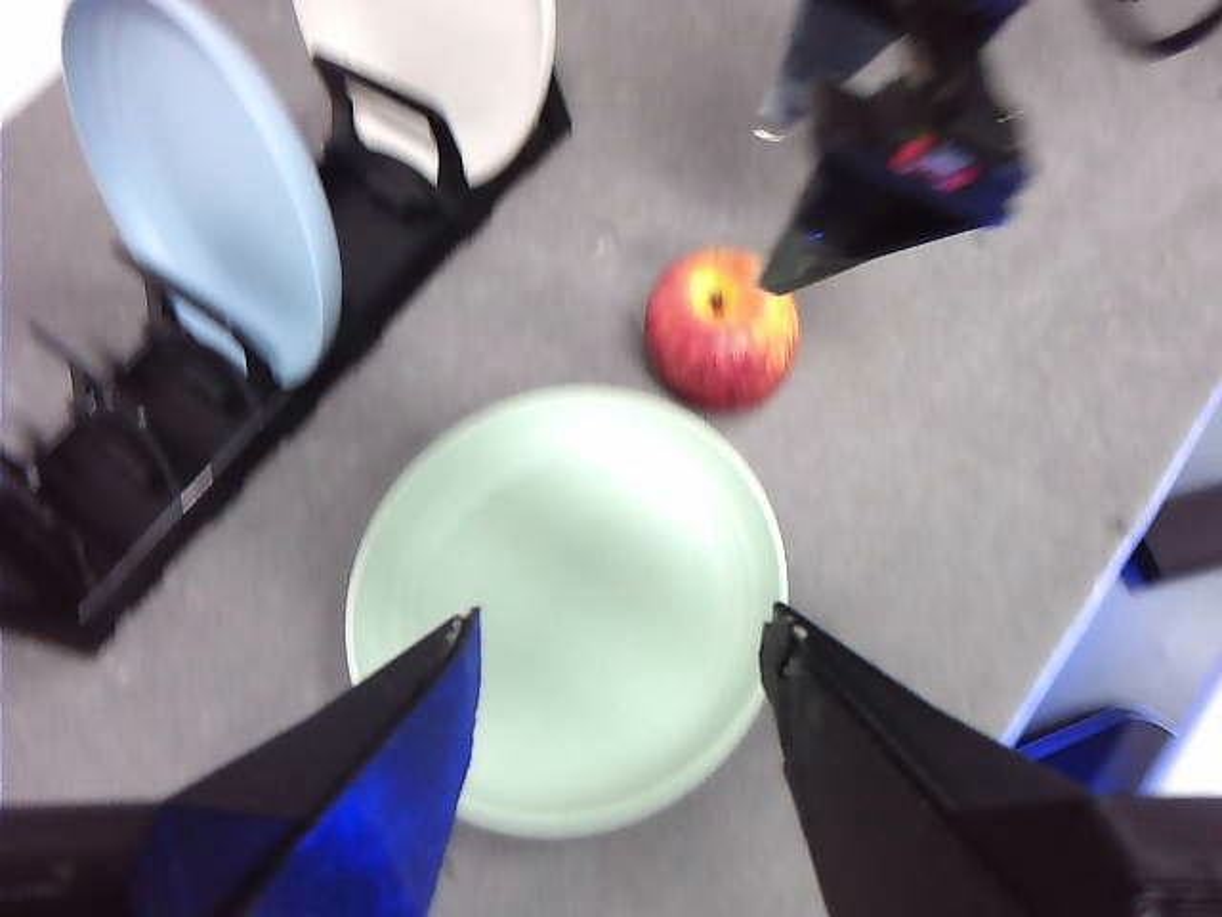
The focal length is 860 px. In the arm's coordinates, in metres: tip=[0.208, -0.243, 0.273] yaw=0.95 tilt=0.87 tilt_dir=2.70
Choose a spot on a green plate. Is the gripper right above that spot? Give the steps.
Green plate: at (608, 533)
Going straight down, the gripper lands at: (768, 835)
Offset right in the image ≈ -0.064 m
Offset up in the image ≈ 0.132 m
Image right, in the arm's axes = (cos(yaw), sin(yaw)) = (cos(0.95), sin(0.95)) = (0.582, 0.813)
Image up, in the arm's axes = (-sin(yaw), cos(yaw)) = (-0.813, 0.582)
Move = offset right * image right + offset up * image up = -0.064 * (0.582, 0.813) + 0.132 * (-0.813, 0.582) = (-0.145, 0.025) m
Goal = tip + move = (0.208, -0.243) + (-0.145, 0.025) = (0.063, -0.218) m
Distance to move = sqrt((-0.145)^2 + 0.025^2) = 0.147 m
Lined up (within 0.02 m)? 0.147 >= 0.02, so no
